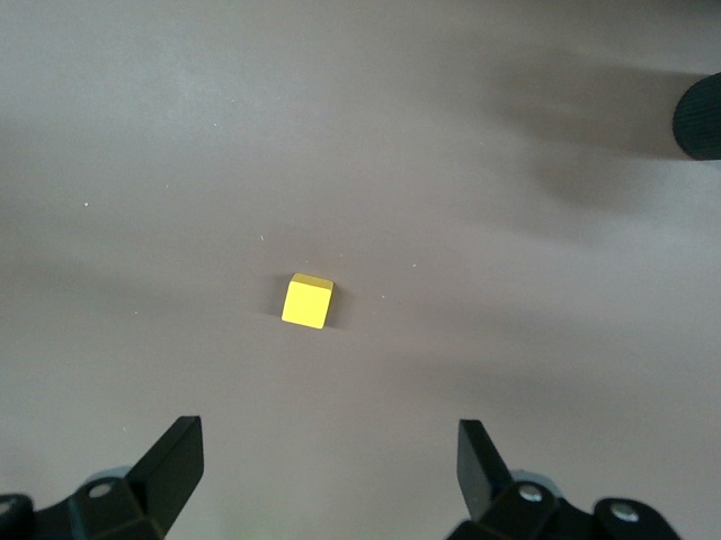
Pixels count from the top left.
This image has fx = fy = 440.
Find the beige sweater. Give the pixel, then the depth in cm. I can't answer that: there isn't a beige sweater in the photo.
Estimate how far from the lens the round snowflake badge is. I don't see the round snowflake badge anywhere in the frame.
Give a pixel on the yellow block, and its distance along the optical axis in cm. (308, 300), 50.6 cm
